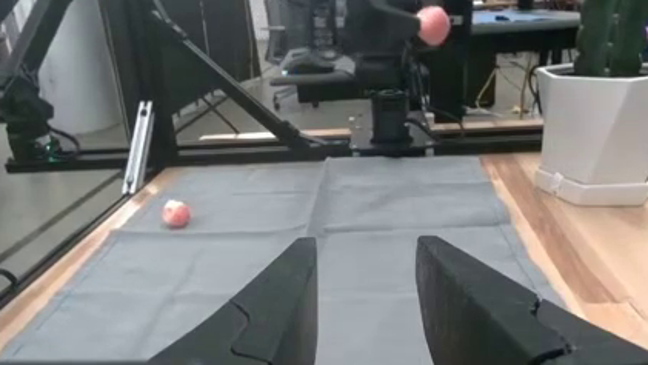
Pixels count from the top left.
<question>How far off is pixel [191, 265] from whoever took this picture?</question>
<answer>49.2 cm</answer>
<question>Which sits closer to the camera, pixel [234, 227] or pixel [134, 276], in this frame?</question>
<answer>Pixel [134, 276]</answer>
<question>how far apart pixel [134, 276] and pixel [208, 85]</question>
<answer>44.2 cm</answer>
<question>Which object has the greater depth, pixel [208, 85] or pixel [407, 261]?</question>
<answer>Pixel [208, 85]</answer>
<question>Pixel [468, 23] is how far from the camera?</question>
<answer>53.6 cm</answer>
